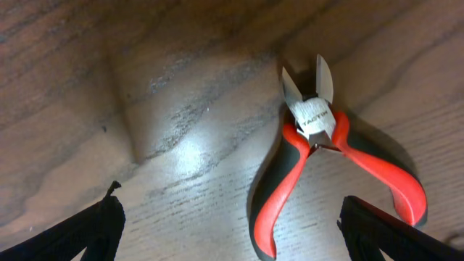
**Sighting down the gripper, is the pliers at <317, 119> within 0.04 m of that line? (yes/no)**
no

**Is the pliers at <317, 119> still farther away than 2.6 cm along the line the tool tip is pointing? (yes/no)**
no

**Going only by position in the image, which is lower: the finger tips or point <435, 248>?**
point <435, 248>

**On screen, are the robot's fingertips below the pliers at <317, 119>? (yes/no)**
yes

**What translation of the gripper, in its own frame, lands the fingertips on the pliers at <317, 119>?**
0.034 m right; 0.037 m up; 0.011 m forward

